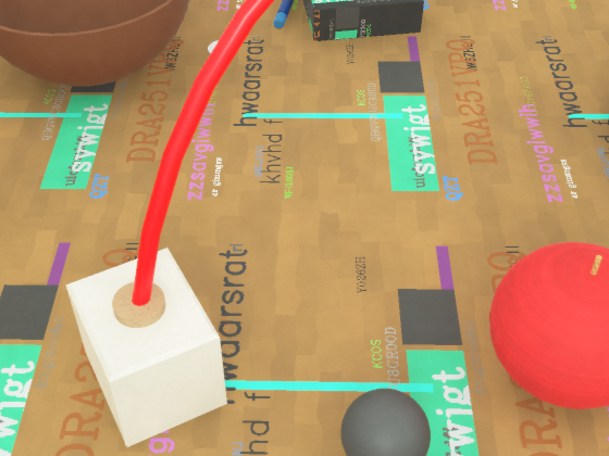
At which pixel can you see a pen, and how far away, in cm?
[287, 1], 67.1 cm

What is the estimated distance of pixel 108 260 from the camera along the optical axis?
0.488m

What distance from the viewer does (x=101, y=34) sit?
534 millimetres

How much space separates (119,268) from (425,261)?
0.176 m

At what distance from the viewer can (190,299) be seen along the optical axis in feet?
1.295

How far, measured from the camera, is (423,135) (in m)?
0.567

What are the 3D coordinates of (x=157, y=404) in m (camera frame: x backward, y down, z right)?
(-0.391, 0.080, -0.067)

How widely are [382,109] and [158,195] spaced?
0.879ft

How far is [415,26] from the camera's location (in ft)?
2.129

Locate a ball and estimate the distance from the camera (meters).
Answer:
(385, 433), 0.368 meters

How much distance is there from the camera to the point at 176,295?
0.396 meters

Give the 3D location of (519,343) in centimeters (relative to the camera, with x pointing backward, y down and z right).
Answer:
(-38.9, 5.2, 9.6)

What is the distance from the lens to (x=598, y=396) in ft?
1.262

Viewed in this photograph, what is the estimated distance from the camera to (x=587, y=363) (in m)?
0.374
